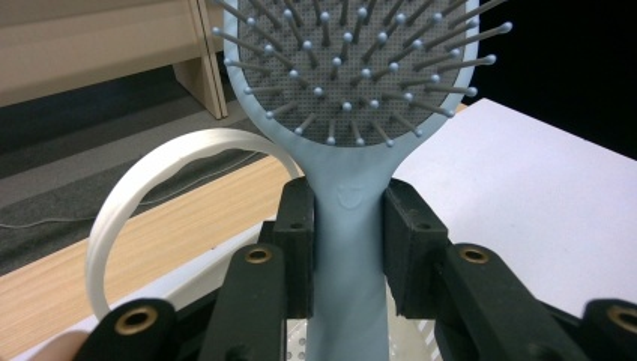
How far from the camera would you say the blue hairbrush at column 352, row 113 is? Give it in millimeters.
87 mm
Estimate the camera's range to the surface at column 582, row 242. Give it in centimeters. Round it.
27 cm
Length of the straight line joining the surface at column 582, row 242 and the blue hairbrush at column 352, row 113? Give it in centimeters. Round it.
29 cm
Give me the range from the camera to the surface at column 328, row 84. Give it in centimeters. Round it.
8 cm
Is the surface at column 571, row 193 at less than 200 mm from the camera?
No
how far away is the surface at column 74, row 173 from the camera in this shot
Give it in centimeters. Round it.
133 cm
